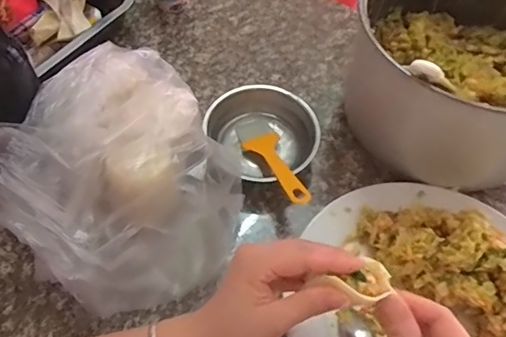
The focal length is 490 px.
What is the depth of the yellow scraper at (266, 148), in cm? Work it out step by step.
Edges: (241, 123), (311, 199)
True span ≈ 10.6 cm
Apparent span = sqrt((311 - 241)^2 + (199 - 123)^2) = 103 px
Distance = focal length * true span / apparent span = 490 * 10.6 / 103 = 50.4 cm
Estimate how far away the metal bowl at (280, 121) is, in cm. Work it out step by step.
Edges: (203, 130), (321, 130)
True span ≈ 12.8 cm
Apparent span = 321 - 203 = 118 px
Distance = focal length * true span / apparent span = 490 * 12.8 / 118 = 53.2 cm
